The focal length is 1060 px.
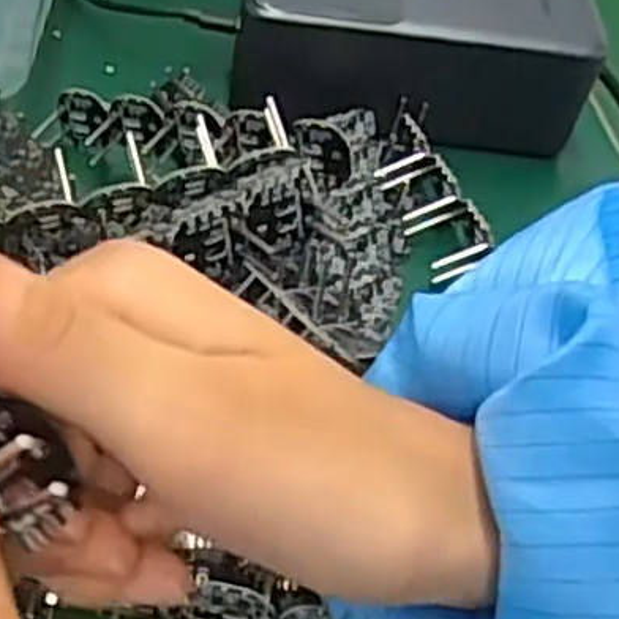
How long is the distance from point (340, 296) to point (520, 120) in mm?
134

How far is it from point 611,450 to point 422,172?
218mm

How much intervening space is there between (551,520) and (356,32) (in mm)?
241

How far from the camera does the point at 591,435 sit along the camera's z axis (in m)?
0.183

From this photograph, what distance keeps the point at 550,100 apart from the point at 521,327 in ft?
0.723

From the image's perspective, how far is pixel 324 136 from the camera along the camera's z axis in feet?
1.095

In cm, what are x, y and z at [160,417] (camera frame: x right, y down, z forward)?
(-2.3, 1.6, 15.8)

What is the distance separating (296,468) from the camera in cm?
16.6

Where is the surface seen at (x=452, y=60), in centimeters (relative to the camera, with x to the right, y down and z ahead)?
(5.0, -8.9, 38.9)

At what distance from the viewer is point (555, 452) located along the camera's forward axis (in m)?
0.183

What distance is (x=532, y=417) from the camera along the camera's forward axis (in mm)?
184

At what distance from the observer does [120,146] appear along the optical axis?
1.224 ft

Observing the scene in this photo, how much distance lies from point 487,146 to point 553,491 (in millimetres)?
257

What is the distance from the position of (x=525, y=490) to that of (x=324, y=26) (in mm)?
237

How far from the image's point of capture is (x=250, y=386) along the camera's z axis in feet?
0.553

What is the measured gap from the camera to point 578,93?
40.4cm

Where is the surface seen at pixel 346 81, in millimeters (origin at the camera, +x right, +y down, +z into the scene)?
(13, -85, 398)

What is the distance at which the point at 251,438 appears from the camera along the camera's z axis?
0.536 feet
